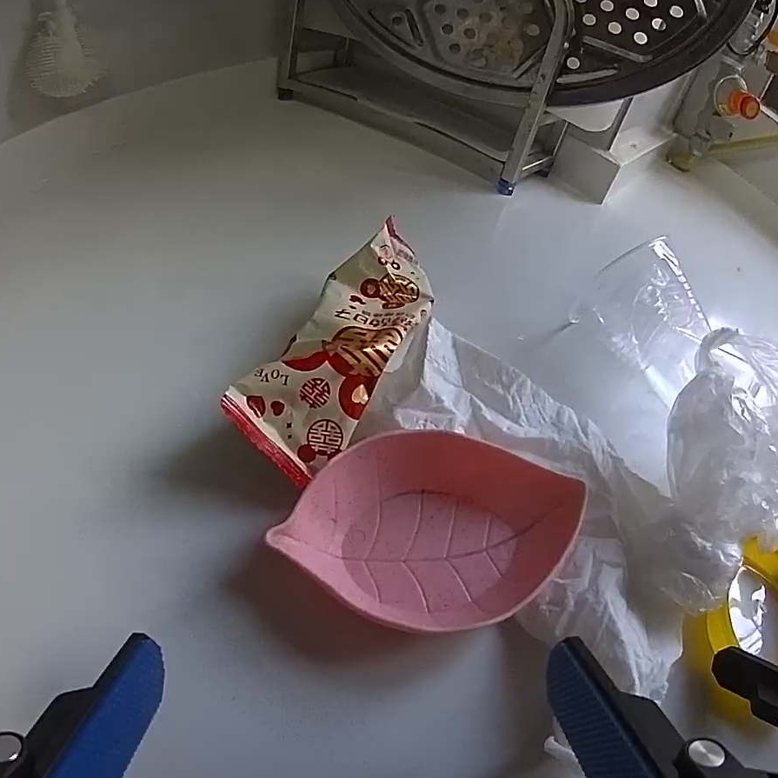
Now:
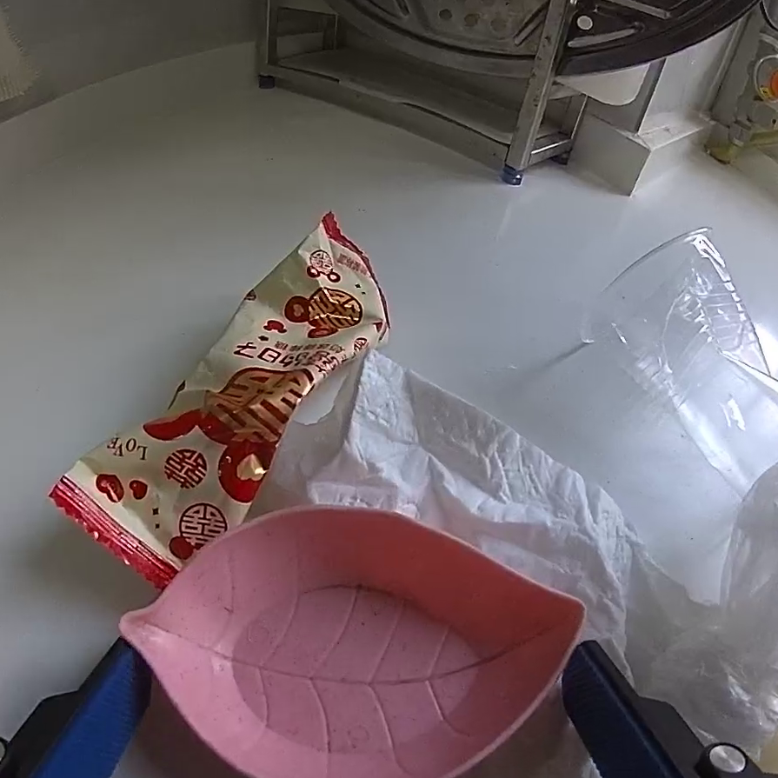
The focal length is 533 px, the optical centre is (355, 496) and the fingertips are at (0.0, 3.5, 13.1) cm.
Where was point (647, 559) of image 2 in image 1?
[626, 468]
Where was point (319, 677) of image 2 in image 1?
[409, 560]
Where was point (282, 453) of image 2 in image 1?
[377, 387]
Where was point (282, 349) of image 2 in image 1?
[368, 315]
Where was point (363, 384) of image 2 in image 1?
[430, 341]
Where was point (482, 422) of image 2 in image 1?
[506, 371]
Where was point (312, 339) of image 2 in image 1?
[387, 309]
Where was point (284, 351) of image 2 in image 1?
[370, 316]
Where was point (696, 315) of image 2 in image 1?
[656, 300]
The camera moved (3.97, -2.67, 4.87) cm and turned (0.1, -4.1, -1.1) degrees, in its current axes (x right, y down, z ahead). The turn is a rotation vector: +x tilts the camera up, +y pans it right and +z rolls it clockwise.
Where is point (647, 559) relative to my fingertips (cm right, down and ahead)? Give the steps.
In image 1: (626, 468)
Lens distortion: too large to triangulate
Depth by eye ~ 14.0 cm
Right of the camera ~ 8.6 cm
Down from the camera ~ 1.9 cm
From the fingertips = (right, down, depth) - fingertips = (8.6, 1.9, 14.0) - (0.0, 3.5, 13.1) = (8.6, -1.6, 0.9) cm
Would the fingertips close on that exact spot? no
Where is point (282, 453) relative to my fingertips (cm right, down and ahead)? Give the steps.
In image 1: (377, 387)
Lens distortion: small
Corrected for the turn = (377, 387) rotated by (-0.1, 4.1, 1.1) degrees = (417, 388)
Parallax in x = 417 - 282 = 135 px
Pixels from centre = 417 - 355 = 62 px
Depth = (focal length * move right - pixels from centre * move ahead) / parallax = (533 * 3.97 - 62 * 4.87) / 135 = (2116.01 - 301.94) / 135 = 1814.07 / 135 = 13.4 cm
Right of the camera = (x - centre x) * depth / focal length = (282 - 355) * 13.4 / 533 = -1.8 cm
Down from the camera = (y - centre y) * depth / focal length = (453 - 496) * 13.4 / 533 = -1.1 cm
From the fingertips = (right, down, depth) - fingertips = (-1.8, -1.1, 13.4) - (0.0, 3.5, 13.1) = (-1.8, -4.6, 0.3) cm
Would the fingertips close on that exact spot? no
